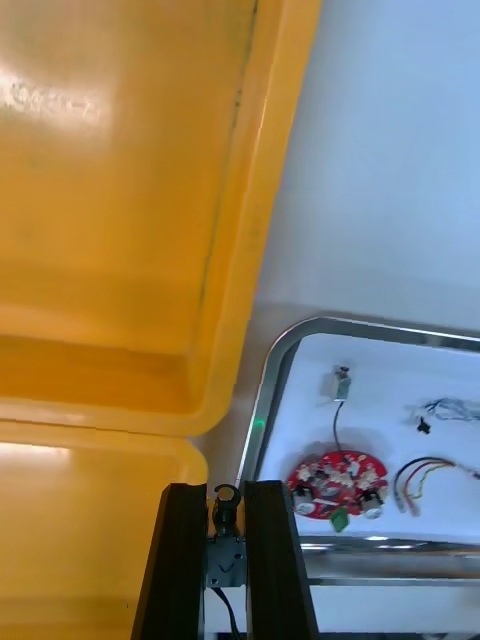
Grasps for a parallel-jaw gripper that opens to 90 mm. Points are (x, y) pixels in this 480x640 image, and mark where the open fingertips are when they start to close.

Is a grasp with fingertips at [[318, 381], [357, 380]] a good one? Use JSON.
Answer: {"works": true}

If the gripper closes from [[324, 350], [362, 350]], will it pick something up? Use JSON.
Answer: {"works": false, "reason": "misses"}

